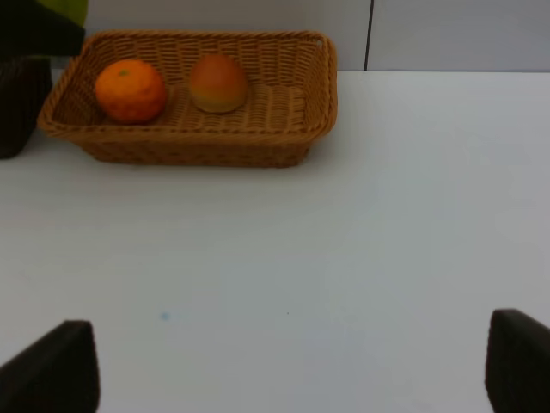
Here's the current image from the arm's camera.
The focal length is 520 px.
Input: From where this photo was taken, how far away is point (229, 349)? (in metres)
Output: 0.412 metres
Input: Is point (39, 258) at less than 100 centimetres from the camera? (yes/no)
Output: yes
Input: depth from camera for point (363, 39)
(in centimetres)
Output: 63.8 centimetres
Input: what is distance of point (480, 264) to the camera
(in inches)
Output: 18.1 inches
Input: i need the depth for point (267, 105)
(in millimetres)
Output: 611 millimetres
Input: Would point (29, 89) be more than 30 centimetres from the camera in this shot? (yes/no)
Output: yes
